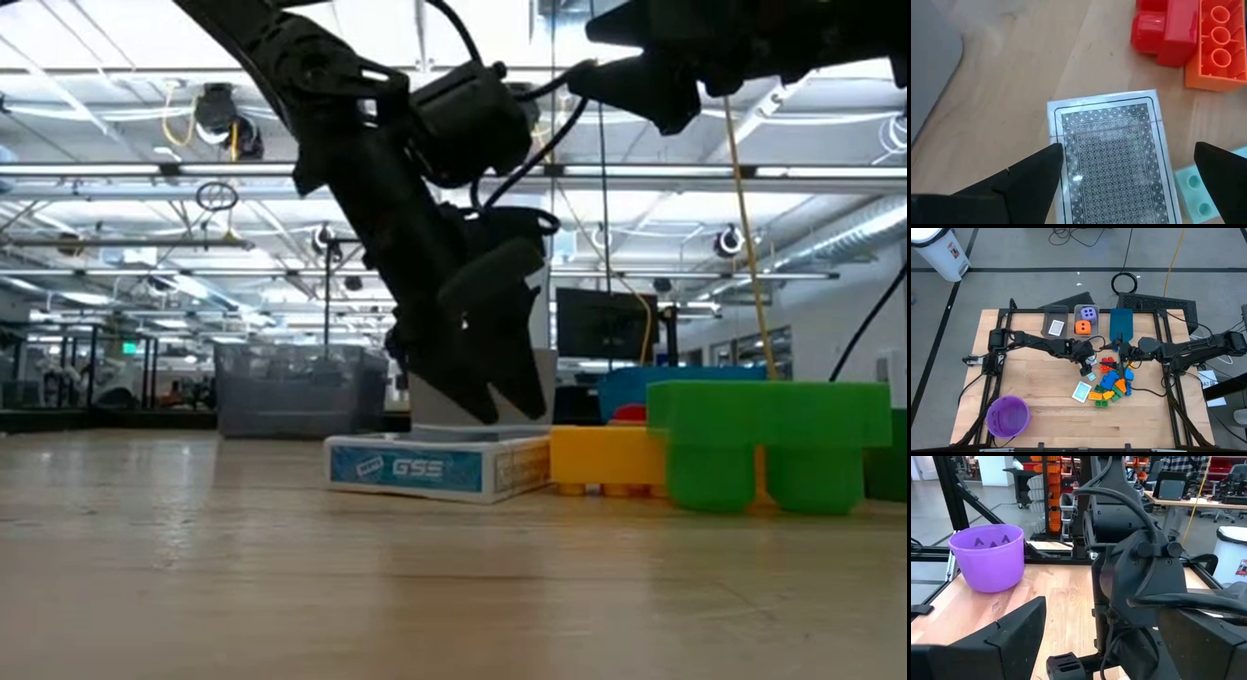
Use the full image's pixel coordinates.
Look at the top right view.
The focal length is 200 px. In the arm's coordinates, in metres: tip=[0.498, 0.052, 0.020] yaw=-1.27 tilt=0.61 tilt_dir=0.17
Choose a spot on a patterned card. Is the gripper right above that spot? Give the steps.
Patterned card: pixel (1110, 155)
Spot straight below the gripper: (1127, 149)
Gap right in the picture ~ -0.009 m
Gap up in the picture ~ -0.003 m
Picture right, in the arm's axes = (cos(yaw), sin(yaw)) = (cos(-1.27), sin(-1.27)) = (0.296, -0.955)
Picture up, in the arm's axes = (-sin(yaw), cos(yaw)) = (0.955, 0.296)
Move = gap right * picture right + gap up * picture up = -0.009 * (0.296, -0.955) + (-0.003) * (0.955, 0.296) = (-0.006, 0.008) m
New position = tip + move = (0.498, 0.052) + (-0.006, 0.008) = (0.492, 0.060) m
Length of the move = sqrt((-0.006)**2 + 0.008**2) = 0.010 m
Lined up (within 0.02 m)? 0.010 < 0.02, so yes
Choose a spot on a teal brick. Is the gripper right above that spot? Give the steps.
Teal brick: pixel (1194, 186)
Spot straight below the gripper: (1127, 149)
Gap right in the picture ~ 0.037 m
Gap up in the picture ~ -0.020 m
Picture right, in the arm's axes = (cos(yaw), sin(yaw)) = (cos(-1.27), sin(-1.27)) = (0.296, -0.955)
Picture up, in the arm's axes = (-sin(yaw), cos(yaw)) = (0.955, 0.296)
Move = gap right * picture right + gap up * picture up = 0.037 * (0.296, -0.955) + (-0.020) * (0.955, 0.296) = (-0.008, -0.041) m
New position = tip + move = (0.498, 0.052) + (-0.008, -0.041) = (0.490, 0.011) m
Length of the move = sqrt((-0.008)**2 + (-0.041)**2) = 0.042 m
Lined up (within 0.02 m)? 0.042 >= 0.02, so no
